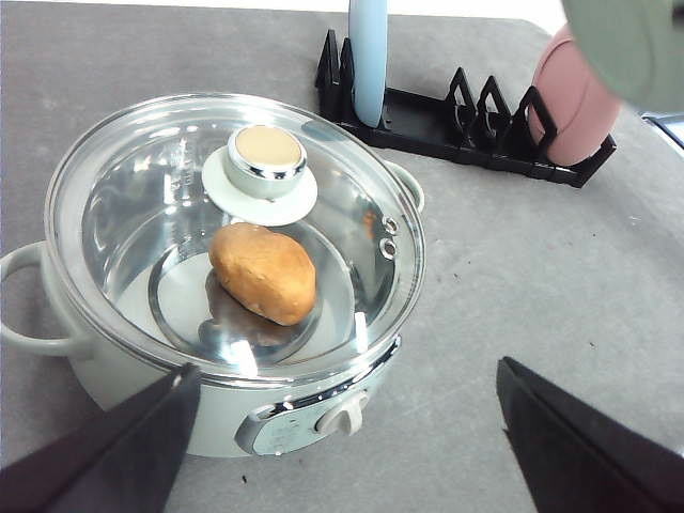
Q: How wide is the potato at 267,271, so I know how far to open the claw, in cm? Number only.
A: 6.1
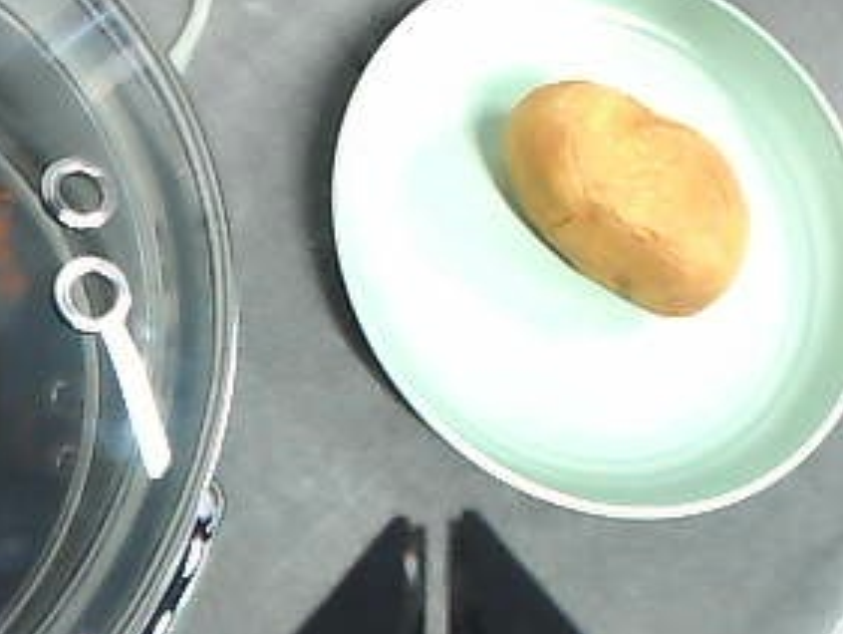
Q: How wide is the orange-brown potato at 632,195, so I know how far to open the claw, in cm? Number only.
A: 5.9
